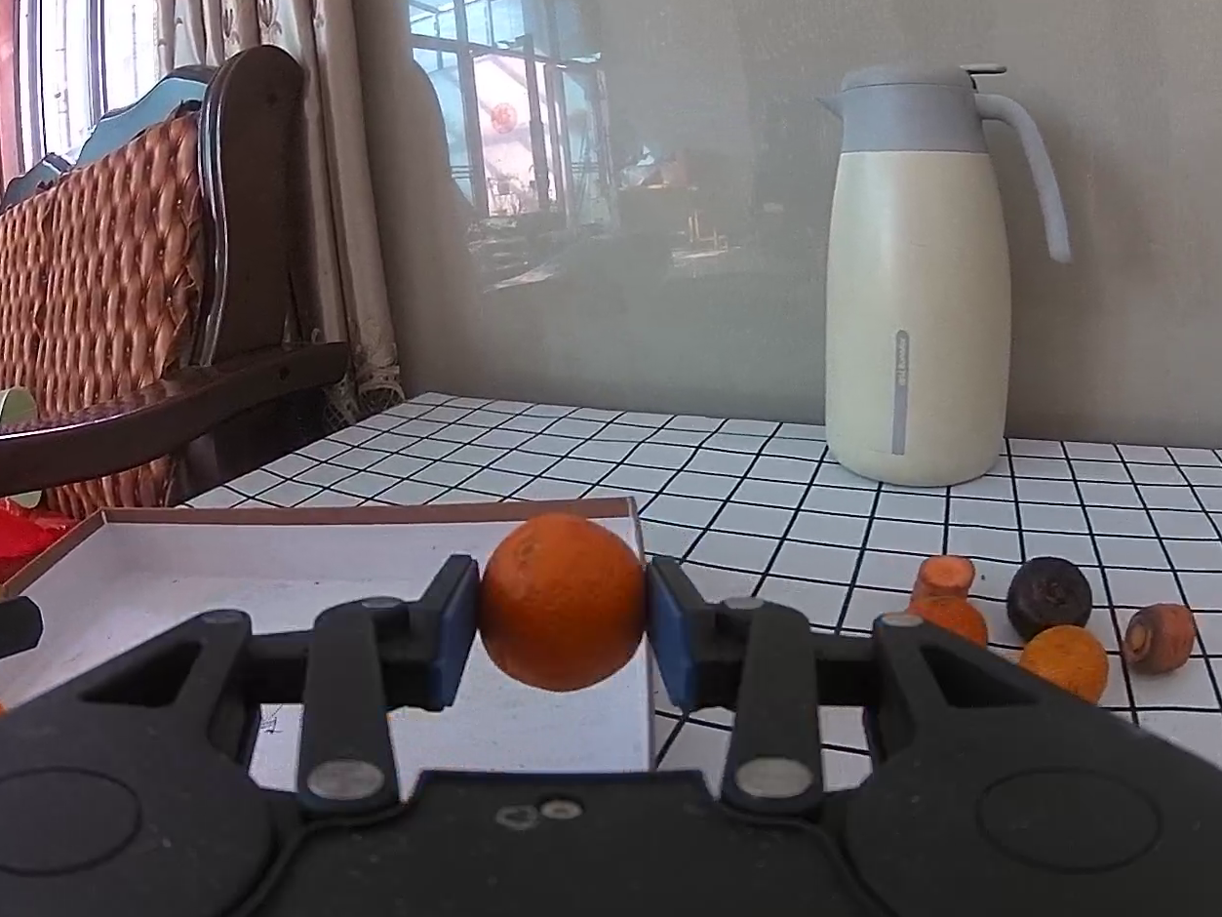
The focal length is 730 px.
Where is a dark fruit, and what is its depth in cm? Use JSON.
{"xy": [1048, 593], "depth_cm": 25.8}
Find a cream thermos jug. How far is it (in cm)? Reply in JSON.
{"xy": [919, 241], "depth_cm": 39.4}
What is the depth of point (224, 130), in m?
0.635
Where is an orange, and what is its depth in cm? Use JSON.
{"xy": [561, 602], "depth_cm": 12.0}
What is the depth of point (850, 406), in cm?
45.0
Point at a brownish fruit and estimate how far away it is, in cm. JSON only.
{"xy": [1162, 633], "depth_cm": 21.1}
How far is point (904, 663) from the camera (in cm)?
7.6
